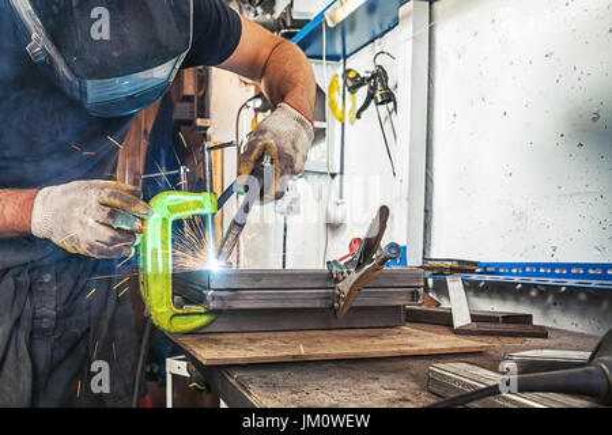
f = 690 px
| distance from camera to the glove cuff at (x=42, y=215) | 44 inches |
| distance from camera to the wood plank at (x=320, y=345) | 37 inches |
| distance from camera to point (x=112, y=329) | 54 inches |
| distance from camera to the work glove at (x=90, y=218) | 42 inches |
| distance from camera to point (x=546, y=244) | 55 inches |
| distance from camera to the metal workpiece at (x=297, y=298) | 41 inches |
